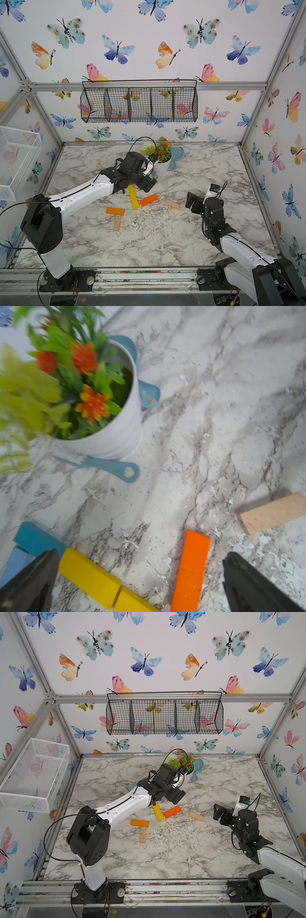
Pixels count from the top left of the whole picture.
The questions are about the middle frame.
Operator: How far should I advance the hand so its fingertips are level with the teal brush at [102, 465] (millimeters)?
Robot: Estimated 190 mm.
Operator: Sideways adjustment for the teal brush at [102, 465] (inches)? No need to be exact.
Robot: My estimate is 2 in left.
